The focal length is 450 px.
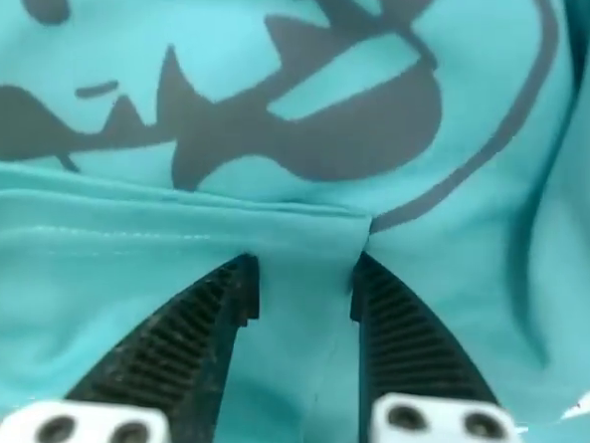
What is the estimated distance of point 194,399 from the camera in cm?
8.6

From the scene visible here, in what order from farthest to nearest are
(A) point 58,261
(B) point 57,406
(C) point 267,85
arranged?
(A) point 58,261, (C) point 267,85, (B) point 57,406

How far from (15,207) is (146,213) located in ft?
0.106

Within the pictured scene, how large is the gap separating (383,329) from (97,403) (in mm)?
59

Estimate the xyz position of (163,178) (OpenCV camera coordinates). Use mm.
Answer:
(-32, -10, 108)

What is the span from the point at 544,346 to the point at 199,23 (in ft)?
0.401

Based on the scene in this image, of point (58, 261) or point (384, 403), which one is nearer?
point (384, 403)

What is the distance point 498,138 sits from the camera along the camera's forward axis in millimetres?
105

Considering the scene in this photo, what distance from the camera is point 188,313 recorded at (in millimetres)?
105

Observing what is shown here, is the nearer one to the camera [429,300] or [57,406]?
[57,406]

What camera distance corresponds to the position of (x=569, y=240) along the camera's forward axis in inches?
4.45

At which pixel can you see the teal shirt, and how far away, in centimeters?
[271, 76], 9.7 centimeters

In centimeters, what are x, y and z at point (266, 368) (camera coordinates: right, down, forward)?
(-0.9, 4.4, 13.7)

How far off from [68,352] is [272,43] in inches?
4.15

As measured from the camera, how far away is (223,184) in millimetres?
110

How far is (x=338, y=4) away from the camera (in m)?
0.090

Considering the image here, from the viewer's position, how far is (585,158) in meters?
0.101

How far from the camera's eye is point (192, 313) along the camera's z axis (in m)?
0.105
